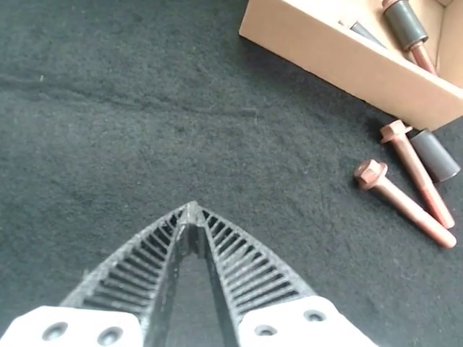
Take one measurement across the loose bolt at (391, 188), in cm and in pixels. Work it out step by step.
True size ≈ 6.5 cm
Endpoints: (359, 166), (448, 229)
Size in pixels = √((448 - 359)² + (229 - 166)²) = 109 px
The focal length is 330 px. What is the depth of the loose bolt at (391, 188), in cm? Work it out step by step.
Distance from the camera = focal length · true size / size in pixels = 330 · 6.5 / 109 = 19.7 cm
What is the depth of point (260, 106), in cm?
19.6
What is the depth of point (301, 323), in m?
0.07
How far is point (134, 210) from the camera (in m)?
0.16
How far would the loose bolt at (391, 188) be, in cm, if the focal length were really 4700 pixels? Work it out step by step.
Distance from the camera = focal length · true size / size in pixels = 4700 · 6.5 / 109 = 280.3 cm
